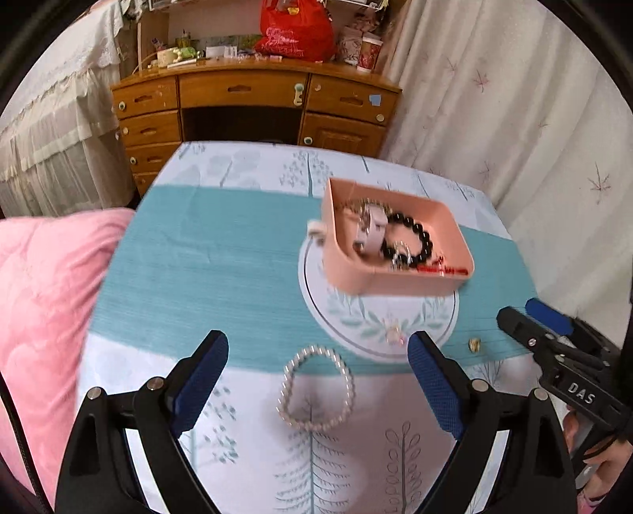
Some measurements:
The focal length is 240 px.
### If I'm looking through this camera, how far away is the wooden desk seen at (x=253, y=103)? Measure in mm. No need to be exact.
732

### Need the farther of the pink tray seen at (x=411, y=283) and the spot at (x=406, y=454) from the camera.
pink tray seen at (x=411, y=283)

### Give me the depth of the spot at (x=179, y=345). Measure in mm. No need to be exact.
190

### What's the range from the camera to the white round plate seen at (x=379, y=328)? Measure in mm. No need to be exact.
234

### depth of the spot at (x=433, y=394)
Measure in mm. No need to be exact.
79

